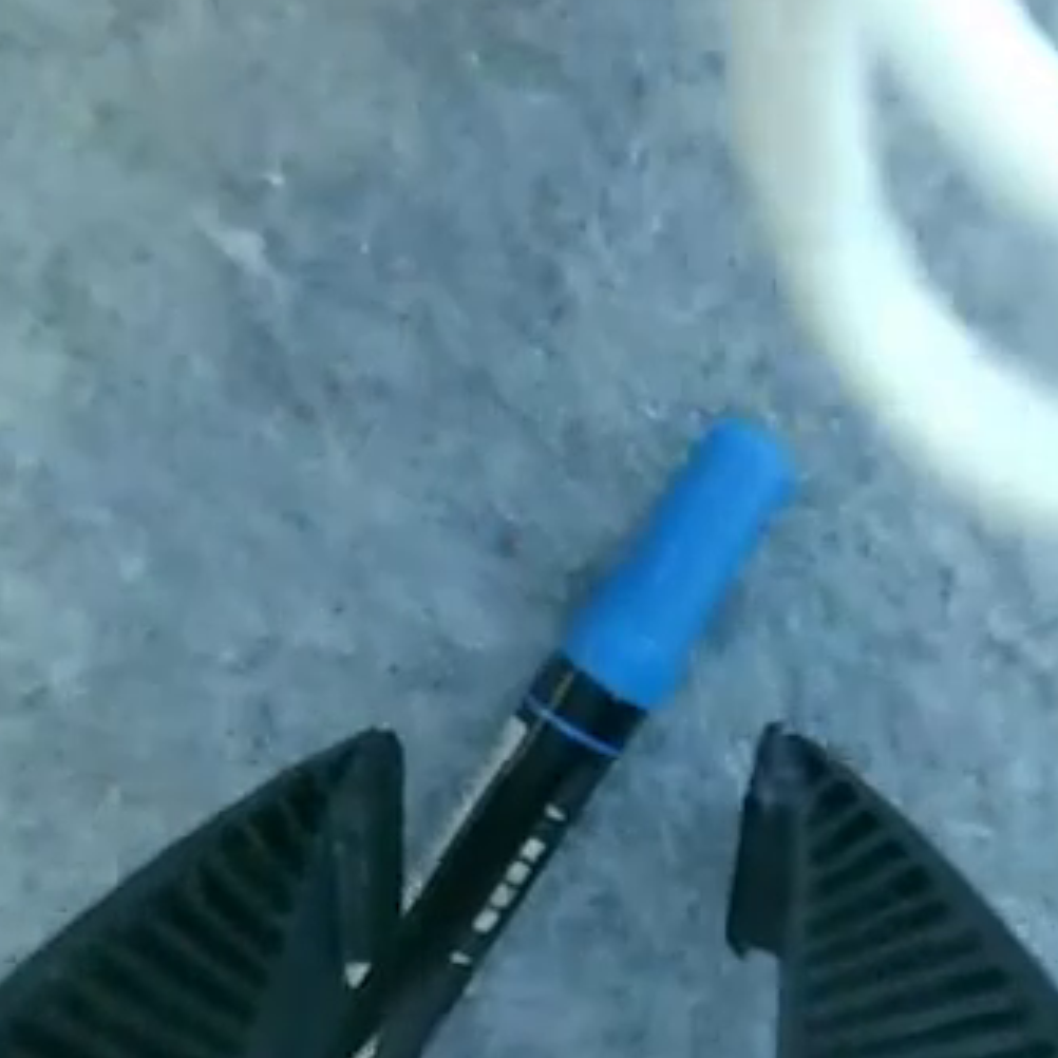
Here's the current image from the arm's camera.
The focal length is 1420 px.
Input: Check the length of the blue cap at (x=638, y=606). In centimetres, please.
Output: 2.7 cm
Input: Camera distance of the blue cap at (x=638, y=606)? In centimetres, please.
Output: 12.4 cm
